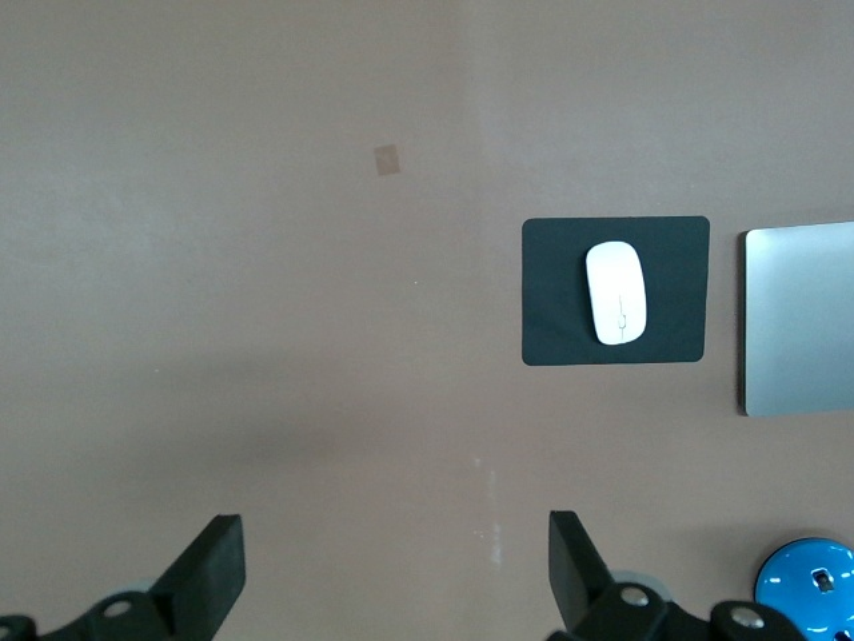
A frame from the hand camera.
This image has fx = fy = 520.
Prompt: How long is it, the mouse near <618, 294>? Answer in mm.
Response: About 111 mm.

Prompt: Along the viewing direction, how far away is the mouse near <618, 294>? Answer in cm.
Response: About 56.6 cm.

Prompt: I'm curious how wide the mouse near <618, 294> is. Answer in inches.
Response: About 2.4 in.

